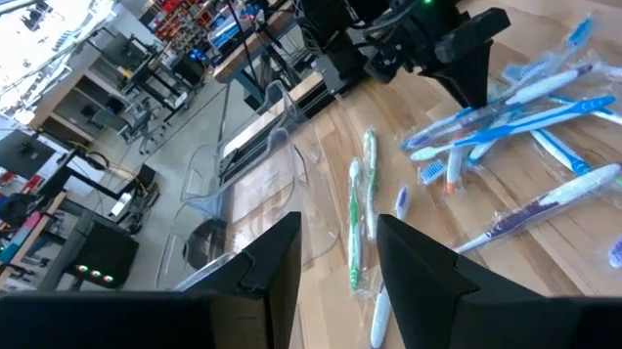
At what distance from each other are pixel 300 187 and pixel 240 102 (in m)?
3.69

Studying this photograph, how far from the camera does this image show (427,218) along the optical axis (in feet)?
1.12

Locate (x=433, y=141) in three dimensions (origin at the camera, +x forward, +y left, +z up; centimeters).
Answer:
(38.2, -14.9, 4.0)

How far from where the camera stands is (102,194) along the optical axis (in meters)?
4.08

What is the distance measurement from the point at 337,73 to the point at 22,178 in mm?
4023

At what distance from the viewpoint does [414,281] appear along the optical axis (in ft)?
0.25

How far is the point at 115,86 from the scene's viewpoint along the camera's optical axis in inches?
209.62

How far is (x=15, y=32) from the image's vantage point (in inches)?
178.66

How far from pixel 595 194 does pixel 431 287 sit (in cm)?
27.5

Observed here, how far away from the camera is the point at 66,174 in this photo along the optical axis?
142.32 inches

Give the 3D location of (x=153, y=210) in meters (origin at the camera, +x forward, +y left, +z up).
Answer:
(3.801, 1.901, -0.436)

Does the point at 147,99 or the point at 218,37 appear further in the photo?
the point at 147,99

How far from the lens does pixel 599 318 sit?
34mm

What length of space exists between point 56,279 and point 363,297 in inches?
137.31

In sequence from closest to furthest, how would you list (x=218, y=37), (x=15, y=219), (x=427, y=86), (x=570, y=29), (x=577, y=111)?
(x=577, y=111)
(x=570, y=29)
(x=427, y=86)
(x=218, y=37)
(x=15, y=219)

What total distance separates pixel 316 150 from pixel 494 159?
30.5 centimetres

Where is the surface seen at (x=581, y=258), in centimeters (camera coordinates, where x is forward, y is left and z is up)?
(23.5, -20.5, -6.4)

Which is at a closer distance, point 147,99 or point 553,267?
point 553,267

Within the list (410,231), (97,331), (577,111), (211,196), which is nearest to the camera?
(97,331)

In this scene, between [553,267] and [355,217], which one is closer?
[553,267]

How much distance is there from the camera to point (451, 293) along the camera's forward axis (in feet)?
0.20

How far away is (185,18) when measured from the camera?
5470 mm

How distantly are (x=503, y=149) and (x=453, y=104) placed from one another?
0.365ft
